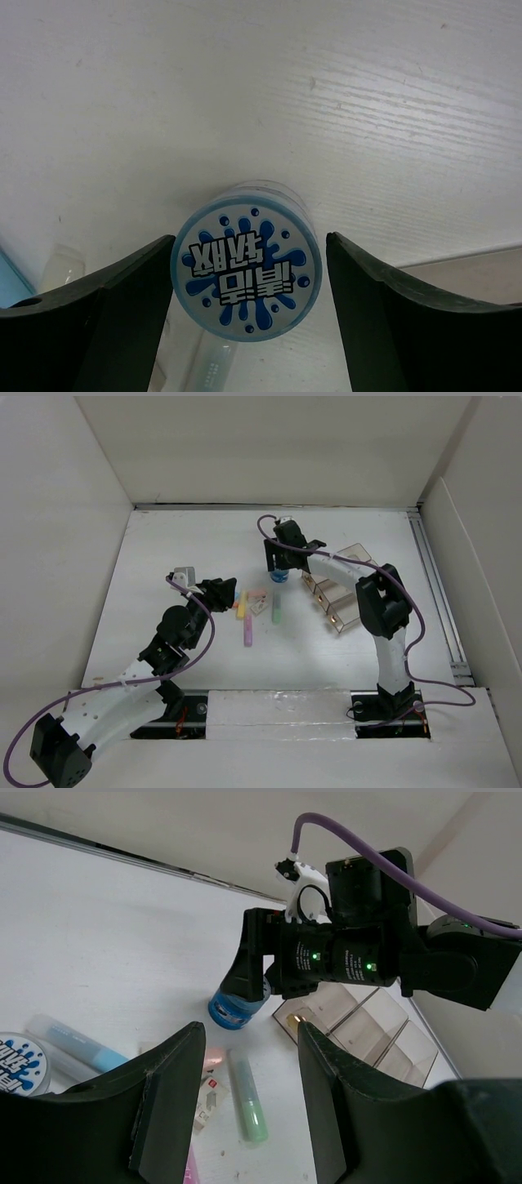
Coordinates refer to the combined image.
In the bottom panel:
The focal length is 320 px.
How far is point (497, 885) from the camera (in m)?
0.70
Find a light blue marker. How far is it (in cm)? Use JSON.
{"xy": [77, 1041], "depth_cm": 32.7}
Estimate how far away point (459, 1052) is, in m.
0.75
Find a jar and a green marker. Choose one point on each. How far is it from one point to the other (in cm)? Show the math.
Jar: at (236, 1006), depth: about 41.5 cm
Green marker: at (249, 1107), depth: about 38.9 cm
Offset across the image: about 12.3 cm
Depth offset = 41.5 - 38.9 = 2.6 cm
Distance = sqrt(offset across the image^2 + depth offset^2) = sqrt(12.3^2 + 2.6^2) = 12.6 cm
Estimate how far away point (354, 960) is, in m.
0.29
